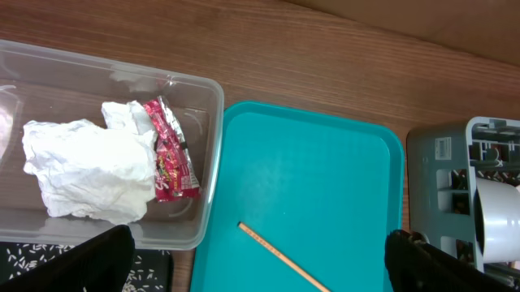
1. How much left-right adjustment before the fingers are lined up with the red wrapper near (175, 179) (centimetres)?
left by 11.2
2. Tell me whether the jaws would still fall short of the red wrapper once pushed 60 centimetres along their axis. Yes or no?
no
3. From this vantage point, how far off is the chopstick (centimetres)? Leave out the unit.
37.3
